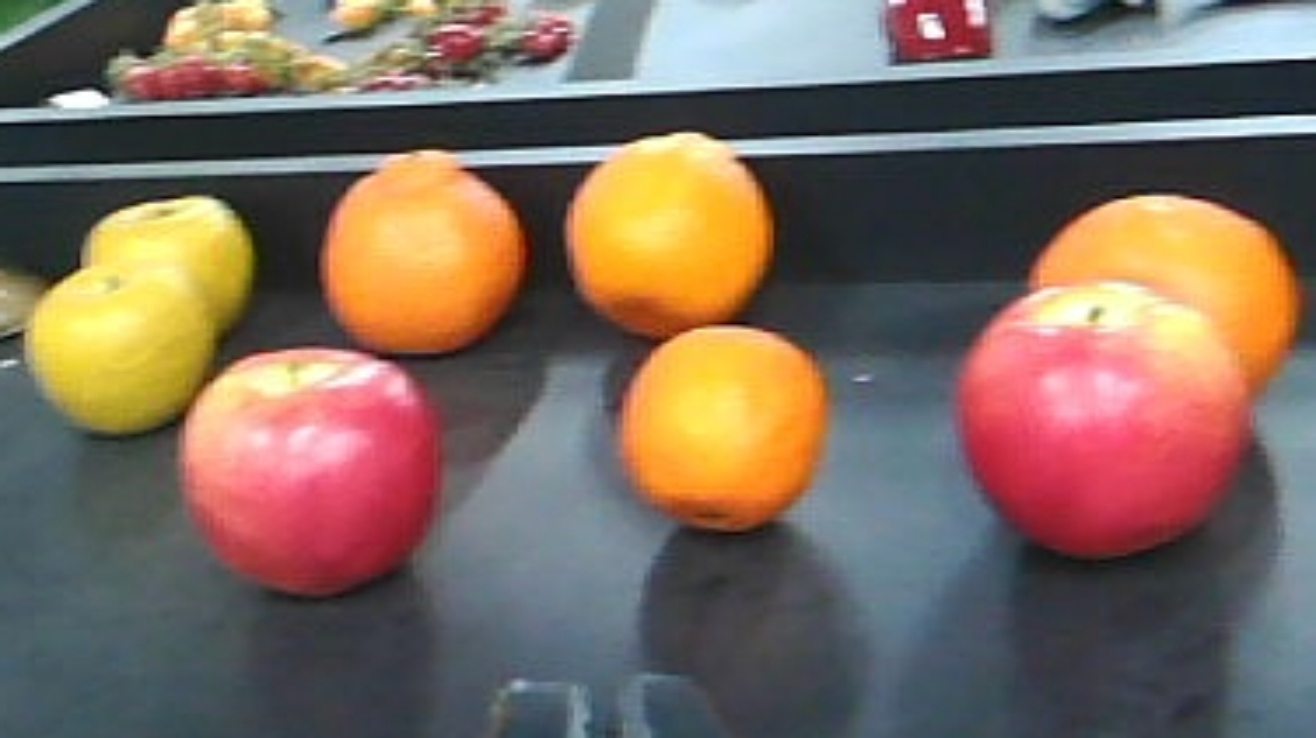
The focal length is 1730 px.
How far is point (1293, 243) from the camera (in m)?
0.79
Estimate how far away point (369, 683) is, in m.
0.60
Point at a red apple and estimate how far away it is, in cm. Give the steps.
Pixel: (309, 442)
Edges: (180, 472), (439, 472)
Apparent span = 439 − 180 = 259 px
Real span ≈ 9.4 cm
Distance from the camera = focal length × real span ÷ apparent span = 1730 × 9.4 ÷ 259 = 62.8 cm
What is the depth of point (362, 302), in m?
0.83
